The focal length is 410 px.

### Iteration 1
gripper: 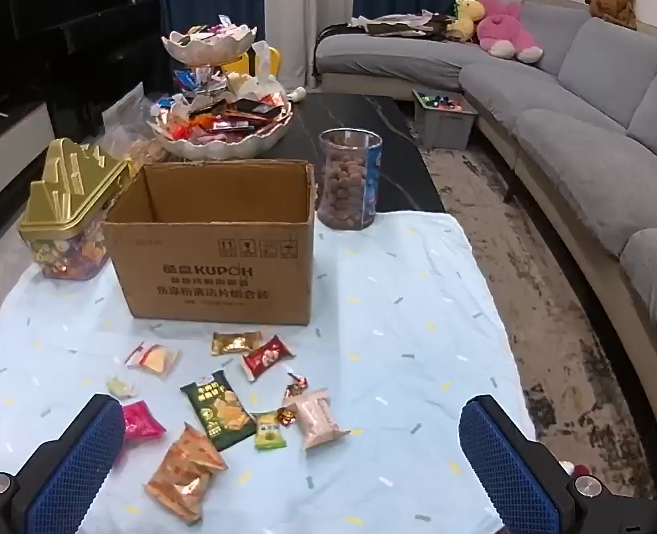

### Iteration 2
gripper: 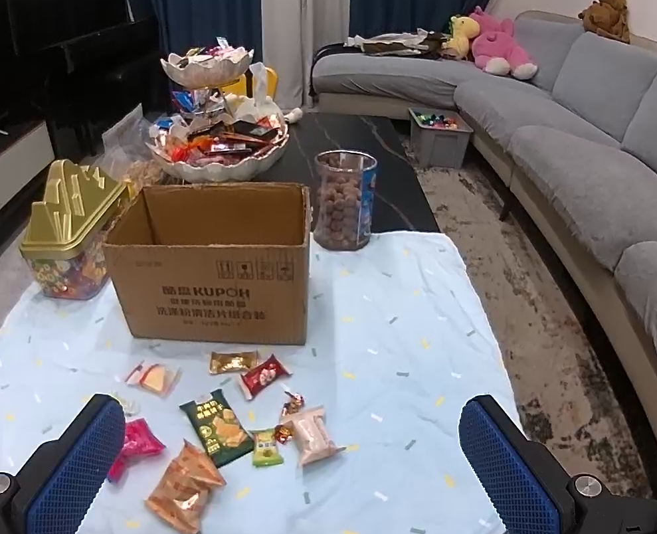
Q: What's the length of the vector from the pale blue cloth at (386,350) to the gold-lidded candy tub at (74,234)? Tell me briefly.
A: Straight line: 467 millimetres.
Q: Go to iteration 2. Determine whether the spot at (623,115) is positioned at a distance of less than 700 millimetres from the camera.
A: nope
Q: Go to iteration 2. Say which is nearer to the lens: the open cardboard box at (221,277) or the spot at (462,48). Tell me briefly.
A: The open cardboard box at (221,277) is nearer.
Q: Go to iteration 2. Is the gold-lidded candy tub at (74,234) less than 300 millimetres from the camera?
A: nope
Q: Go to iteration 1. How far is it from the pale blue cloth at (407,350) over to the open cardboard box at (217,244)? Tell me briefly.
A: That's roughly 250 millimetres.
